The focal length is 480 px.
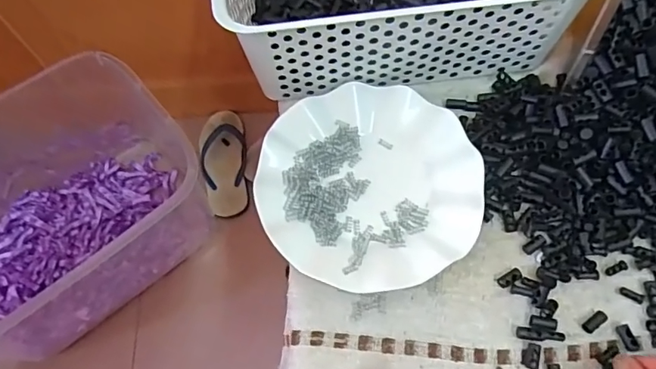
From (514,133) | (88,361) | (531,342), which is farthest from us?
(88,361)

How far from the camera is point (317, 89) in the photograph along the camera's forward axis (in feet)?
1.456

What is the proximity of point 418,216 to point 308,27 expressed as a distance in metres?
0.175

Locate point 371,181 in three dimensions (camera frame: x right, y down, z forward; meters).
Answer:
(0.038, -0.002, 0.414)

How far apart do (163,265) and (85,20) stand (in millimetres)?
430

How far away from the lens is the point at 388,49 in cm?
39.7

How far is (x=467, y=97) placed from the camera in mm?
448

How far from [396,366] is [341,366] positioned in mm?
41

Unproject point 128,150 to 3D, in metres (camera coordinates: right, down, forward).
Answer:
(-0.396, -0.067, 0.953)

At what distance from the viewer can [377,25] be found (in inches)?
14.45

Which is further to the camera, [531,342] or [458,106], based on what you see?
[458,106]

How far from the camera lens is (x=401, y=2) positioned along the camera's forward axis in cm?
40.0

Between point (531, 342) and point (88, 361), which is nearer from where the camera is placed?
point (531, 342)

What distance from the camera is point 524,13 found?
1.230 feet

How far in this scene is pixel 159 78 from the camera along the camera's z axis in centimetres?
89.5

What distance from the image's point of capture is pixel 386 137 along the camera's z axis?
428 millimetres

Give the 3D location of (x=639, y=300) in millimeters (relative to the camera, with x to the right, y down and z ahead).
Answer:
(235, 87, 360)

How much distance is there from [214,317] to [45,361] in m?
0.285

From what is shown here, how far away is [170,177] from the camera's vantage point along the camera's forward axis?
951mm

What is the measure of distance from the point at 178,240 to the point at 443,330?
64.0 centimetres

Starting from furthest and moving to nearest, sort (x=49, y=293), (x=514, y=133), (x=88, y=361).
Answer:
(x=88, y=361) > (x=49, y=293) > (x=514, y=133)

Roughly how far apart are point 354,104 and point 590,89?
0.640 feet

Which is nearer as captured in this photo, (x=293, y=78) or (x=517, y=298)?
(x=517, y=298)
